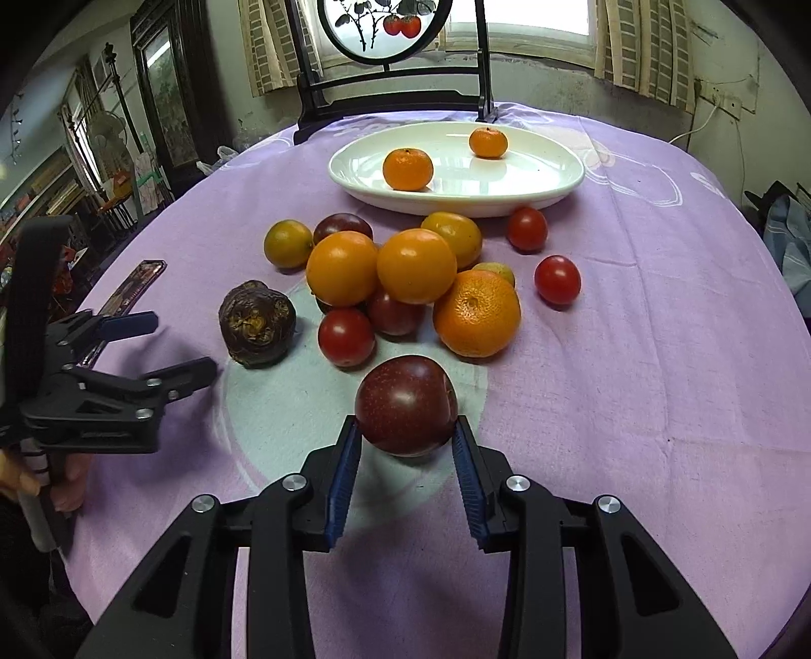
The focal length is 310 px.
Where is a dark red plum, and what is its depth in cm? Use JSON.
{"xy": [405, 406], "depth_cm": 10.4}
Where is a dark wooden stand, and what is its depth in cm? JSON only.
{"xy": [396, 101], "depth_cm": 43.5}
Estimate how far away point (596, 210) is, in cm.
23.5
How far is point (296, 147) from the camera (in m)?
0.43
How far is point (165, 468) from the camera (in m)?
0.14
